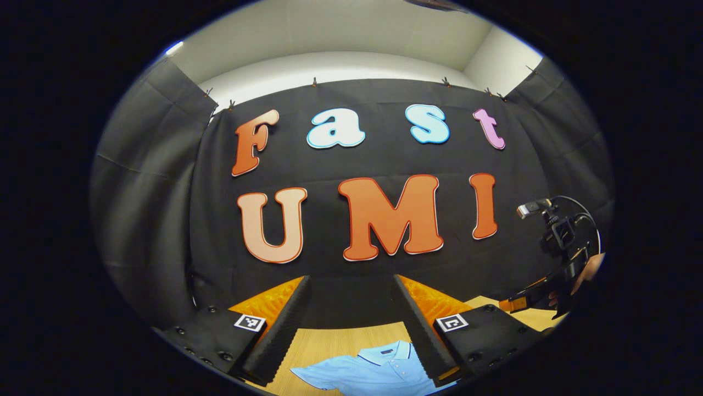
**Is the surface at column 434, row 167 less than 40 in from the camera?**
yep

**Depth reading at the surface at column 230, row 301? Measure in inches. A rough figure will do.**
21

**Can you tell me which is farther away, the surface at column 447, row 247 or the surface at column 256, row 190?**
surface at column 256, row 190

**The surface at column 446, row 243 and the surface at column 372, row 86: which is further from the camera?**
surface at column 372, row 86

